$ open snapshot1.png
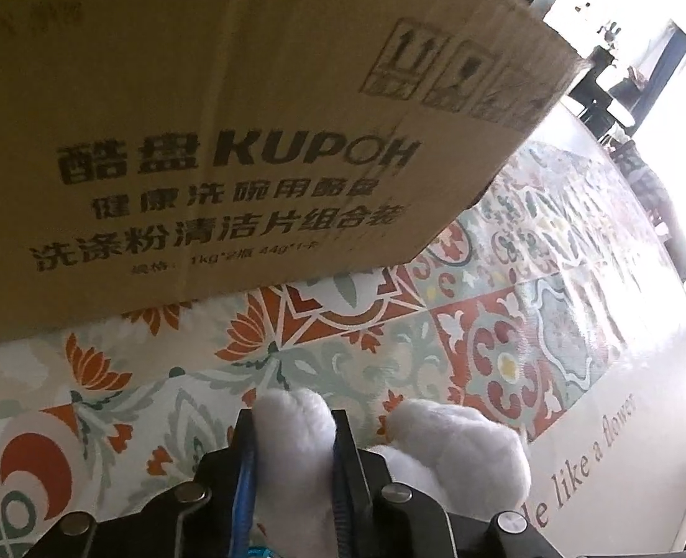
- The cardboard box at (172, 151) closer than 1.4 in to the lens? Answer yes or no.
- no
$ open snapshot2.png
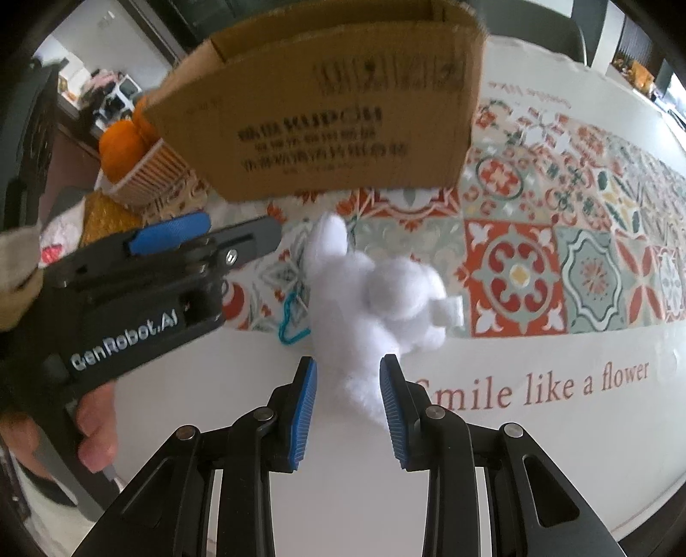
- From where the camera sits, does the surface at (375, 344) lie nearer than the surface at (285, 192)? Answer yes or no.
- yes
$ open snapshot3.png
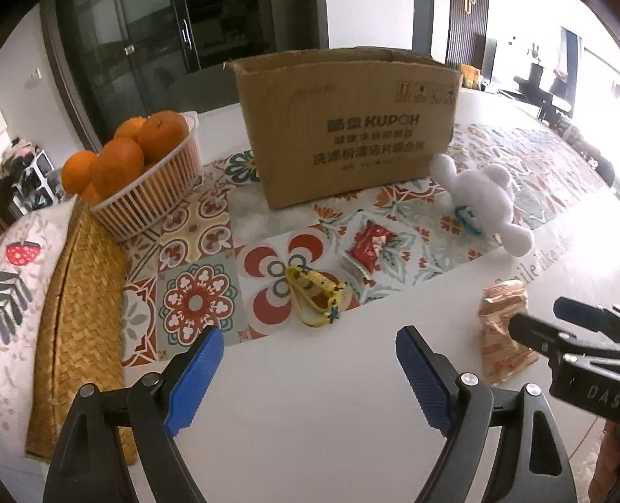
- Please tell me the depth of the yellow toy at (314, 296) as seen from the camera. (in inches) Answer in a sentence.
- Relative to the camera, the yellow toy at (314, 296) sits at a depth of 8.1 in.
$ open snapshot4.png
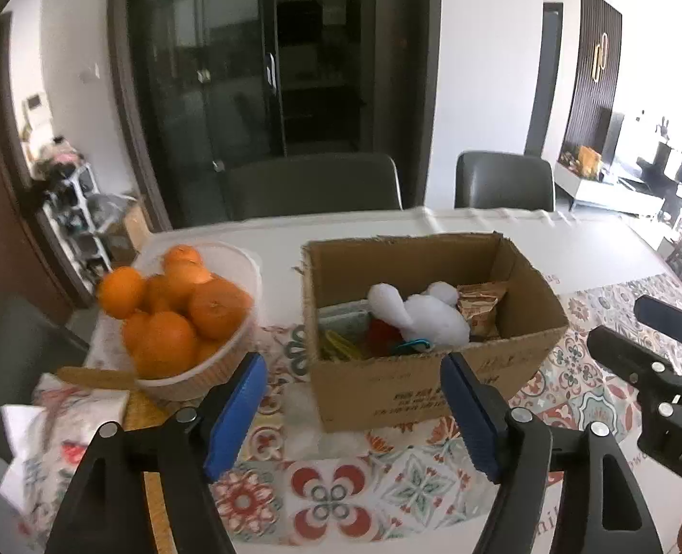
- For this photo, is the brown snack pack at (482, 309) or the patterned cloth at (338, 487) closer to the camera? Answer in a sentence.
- Between the patterned cloth at (338, 487) and the brown snack pack at (482, 309), the nearer to the camera turns out to be the patterned cloth.
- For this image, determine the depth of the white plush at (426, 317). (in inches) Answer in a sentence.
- Seen from the camera, the white plush at (426, 317) lies at a depth of 11.0 in.
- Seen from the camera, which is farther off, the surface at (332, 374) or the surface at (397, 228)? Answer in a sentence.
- Ranking the surface at (332, 374) and the surface at (397, 228) by depth, the farther comes out as the surface at (397, 228).
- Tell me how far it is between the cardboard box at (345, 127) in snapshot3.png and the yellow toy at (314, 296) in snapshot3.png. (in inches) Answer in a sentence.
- A straight line from the cardboard box at (345, 127) in snapshot3.png to the yellow toy at (314, 296) in snapshot3.png would be 6.1 in long.
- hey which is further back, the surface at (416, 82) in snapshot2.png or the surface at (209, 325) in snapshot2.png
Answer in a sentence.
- Of the two, the surface at (416, 82) in snapshot2.png and the surface at (209, 325) in snapshot2.png, the farther is the surface at (416, 82) in snapshot2.png.
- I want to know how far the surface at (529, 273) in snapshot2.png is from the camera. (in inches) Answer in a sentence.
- The surface at (529, 273) in snapshot2.png is at a depth of 7.1 in.
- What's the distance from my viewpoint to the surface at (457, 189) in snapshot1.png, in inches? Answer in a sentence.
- The surface at (457, 189) in snapshot1.png is at a depth of 6.1 in.
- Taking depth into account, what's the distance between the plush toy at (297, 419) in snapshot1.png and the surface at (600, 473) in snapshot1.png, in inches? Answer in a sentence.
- The vector from the plush toy at (297, 419) in snapshot1.png to the surface at (600, 473) in snapshot1.png has a length of 10.8 in.
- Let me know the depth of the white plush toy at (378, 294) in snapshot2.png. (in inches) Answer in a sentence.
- Relative to the camera, the white plush toy at (378, 294) in snapshot2.png sits at a depth of 5.6 in.
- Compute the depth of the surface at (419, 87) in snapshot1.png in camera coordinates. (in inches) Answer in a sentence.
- The surface at (419, 87) in snapshot1.png has a depth from the camera of 3.7 in.
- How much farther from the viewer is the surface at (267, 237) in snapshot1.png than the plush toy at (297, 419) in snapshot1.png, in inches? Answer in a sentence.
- From the viewpoint, the surface at (267, 237) in snapshot1.png is farther than the plush toy at (297, 419) in snapshot1.png by approximately 1.5 in.
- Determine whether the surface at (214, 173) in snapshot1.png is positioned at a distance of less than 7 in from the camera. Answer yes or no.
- yes
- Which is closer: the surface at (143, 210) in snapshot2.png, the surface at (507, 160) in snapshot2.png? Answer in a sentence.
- Measured from the camera, the closer of the surface at (143, 210) in snapshot2.png and the surface at (507, 160) in snapshot2.png is the surface at (507, 160) in snapshot2.png.
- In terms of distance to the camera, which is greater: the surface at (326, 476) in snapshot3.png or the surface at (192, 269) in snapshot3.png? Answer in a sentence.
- Of the surface at (326, 476) in snapshot3.png and the surface at (192, 269) in snapshot3.png, the more distant from the viewpoint is the surface at (192, 269) in snapshot3.png.
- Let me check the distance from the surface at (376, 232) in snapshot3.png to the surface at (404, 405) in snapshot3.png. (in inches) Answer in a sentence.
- The estimated distance from the surface at (404, 405) in snapshot3.png to the surface at (376, 232) in snapshot3.png is 5.9 in.
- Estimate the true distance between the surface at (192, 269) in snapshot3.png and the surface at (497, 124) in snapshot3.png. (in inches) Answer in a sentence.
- The 3D distance between the surface at (192, 269) in snapshot3.png and the surface at (497, 124) in snapshot3.png comes to 29.0 in.
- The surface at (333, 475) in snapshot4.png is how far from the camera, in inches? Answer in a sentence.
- The surface at (333, 475) in snapshot4.png appears at a camera distance of 10.2 in.
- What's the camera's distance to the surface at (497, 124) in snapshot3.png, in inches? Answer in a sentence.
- The surface at (497, 124) in snapshot3.png appears at a camera distance of 17.9 in.
